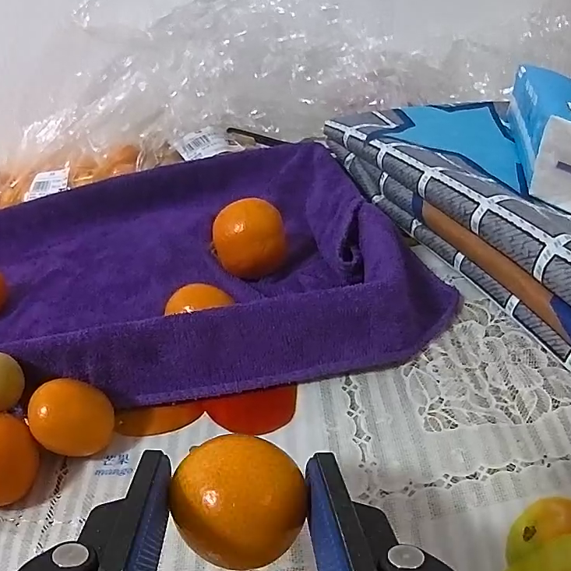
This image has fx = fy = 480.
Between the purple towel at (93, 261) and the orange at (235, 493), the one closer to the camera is the orange.
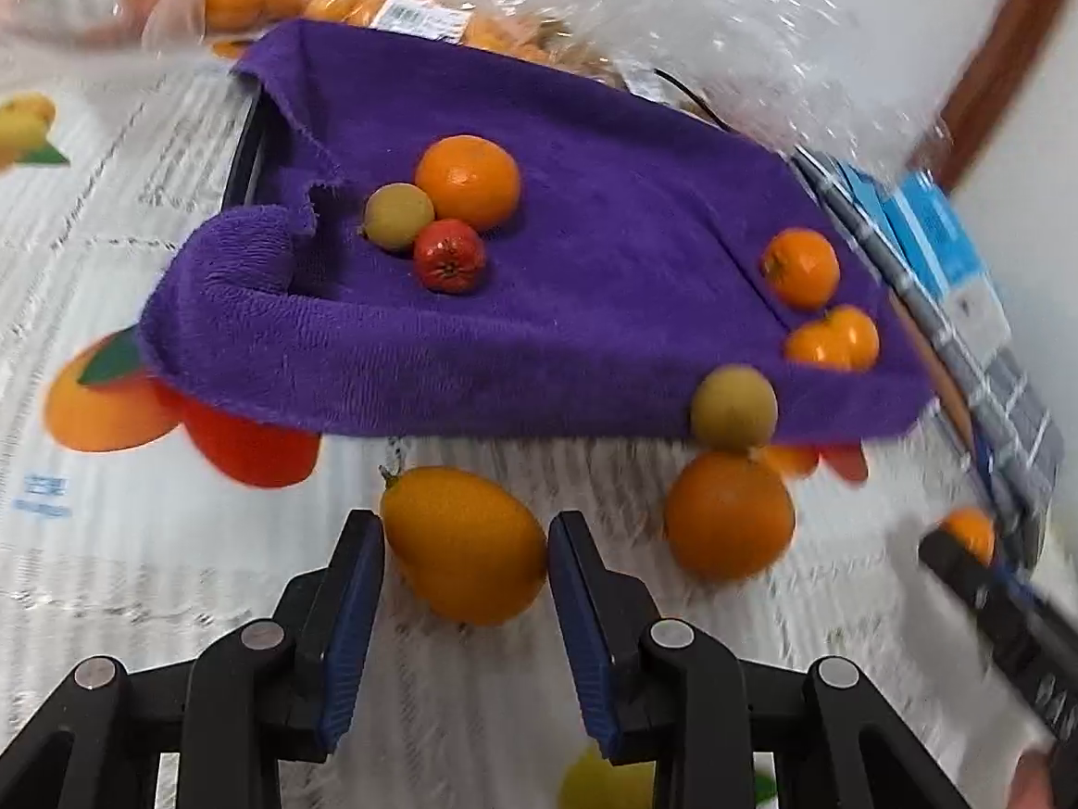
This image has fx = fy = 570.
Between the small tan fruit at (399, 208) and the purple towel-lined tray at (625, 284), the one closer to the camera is the small tan fruit.
